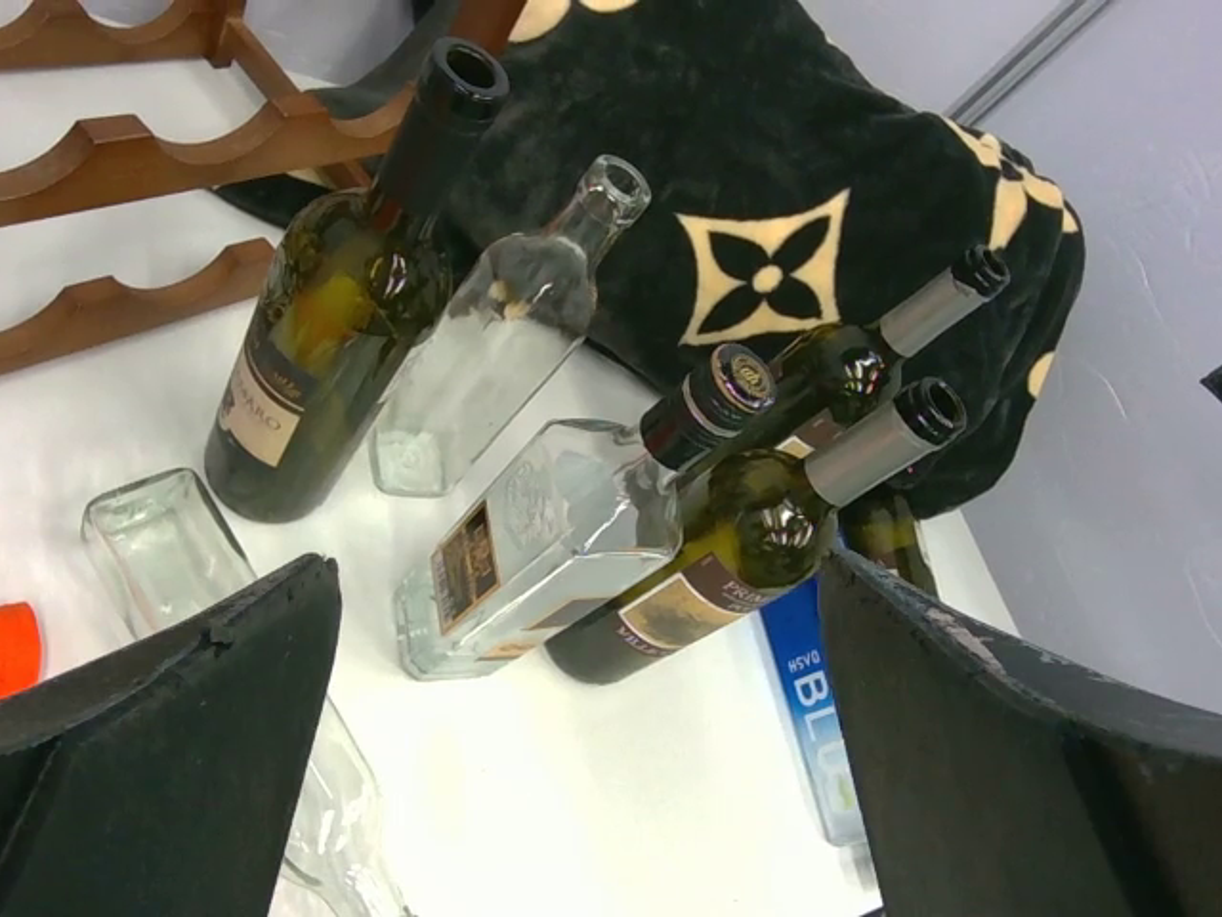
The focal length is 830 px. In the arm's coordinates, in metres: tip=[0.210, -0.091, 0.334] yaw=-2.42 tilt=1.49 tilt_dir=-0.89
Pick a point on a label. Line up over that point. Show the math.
Label: at (463, 558)
Going straight down, the gripper lands at: (231, 845)
Offset right in the image ≈ 0.065 m
Offset up in the image ≈ 0.121 m
Image right, in the arm's axes = (cos(yaw), sin(yaw)) = (cos(-2.42), sin(-2.42)) = (-0.751, -0.661)
Image up, in the arm's axes = (-sin(yaw), cos(yaw)) = (0.661, -0.751)
Move = offset right * image right + offset up * image up = 0.065 * (-0.751, -0.661) + 0.121 * (0.661, -0.751) = (0.031, -0.134) m
Target = tip + move = (0.210, -0.091) + (0.031, -0.134) = (0.241, -0.225) m
Distance to move = sqrt(0.031^2 + (-0.134)^2) = 0.138 m
Lined up before moving (within 0.02 m)? 0.138 >= 0.02, so no
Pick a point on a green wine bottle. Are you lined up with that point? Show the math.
Green wine bottle: at (356, 285)
Going straight down, the gripper lands at: (231, 845)
Offset right in the image ≈ -0.027 m, after correcting for the viewing angle (in raw pixels, the point is right of the landing spot)
Offset up in the image ≈ 0.175 m
Image right, in the arm's axes = (cos(yaw), sin(yaw)) = (cos(-2.42), sin(-2.42)) = (-0.751, -0.661)
Image up, in the arm's axes = (-sin(yaw), cos(yaw)) = (0.661, -0.751)
Move = offset right * image right + offset up * image up = -0.027 * (-0.751, -0.661) + 0.175 * (0.661, -0.751) = (0.136, -0.114) m
Target = tip + move = (0.210, -0.091) + (0.136, -0.114) = (0.346, -0.205) m
Distance to move = sqrt(0.136^2 + (-0.114)^2) = 0.177 m
Lined up (within 0.02 m)? 0.177 >= 0.02, so no
